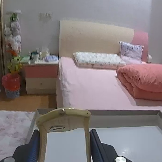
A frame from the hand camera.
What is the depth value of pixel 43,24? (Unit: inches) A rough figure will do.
about 77in
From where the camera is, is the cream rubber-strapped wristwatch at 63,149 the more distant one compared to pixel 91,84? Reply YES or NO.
NO
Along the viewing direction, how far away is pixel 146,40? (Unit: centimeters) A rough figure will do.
about 220cm
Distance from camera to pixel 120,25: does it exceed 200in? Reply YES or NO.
NO
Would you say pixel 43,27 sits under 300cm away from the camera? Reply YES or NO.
YES
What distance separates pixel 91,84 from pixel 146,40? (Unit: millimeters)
about 1535mm
